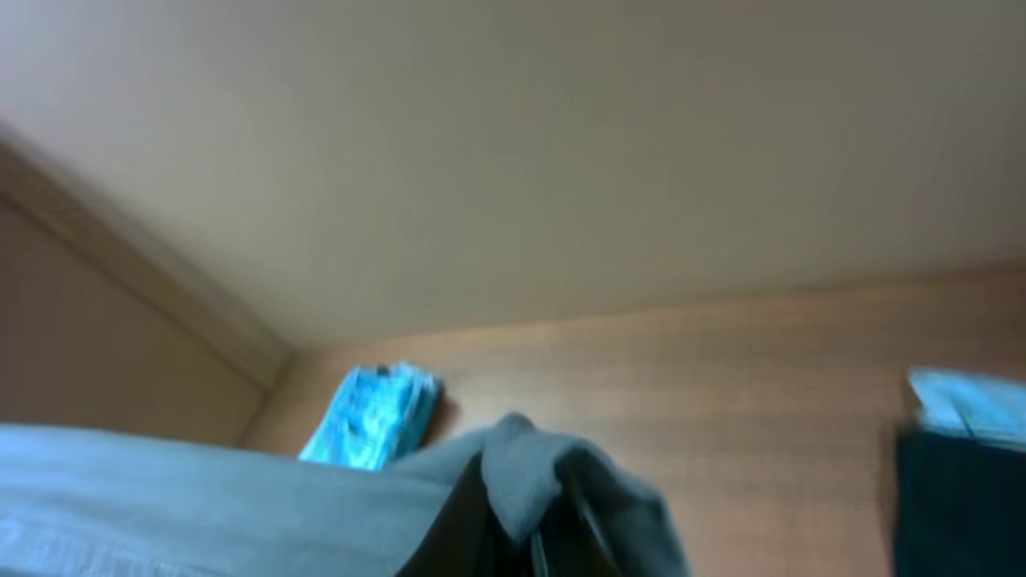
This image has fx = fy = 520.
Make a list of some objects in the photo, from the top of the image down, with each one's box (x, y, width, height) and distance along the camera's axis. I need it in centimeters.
bright blue folded cloth: [300, 362, 142, 108], 85.0 cm
light blue cloth: [909, 367, 117, 77], 50.8 cm
black fabric: [895, 431, 131, 146], 46.8 cm

